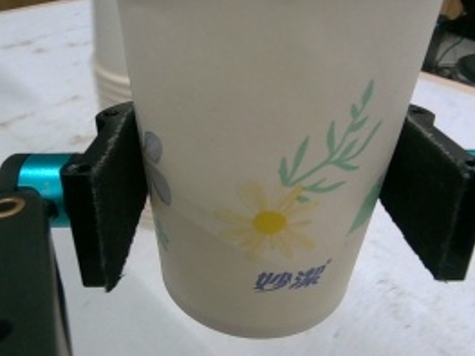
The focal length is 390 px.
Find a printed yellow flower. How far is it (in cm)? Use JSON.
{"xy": [264, 228], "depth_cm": 7.6}
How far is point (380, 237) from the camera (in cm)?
24.0
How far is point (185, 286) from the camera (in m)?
0.094
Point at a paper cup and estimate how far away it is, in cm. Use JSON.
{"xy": [279, 31], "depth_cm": 5.8}
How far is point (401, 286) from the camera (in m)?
0.212
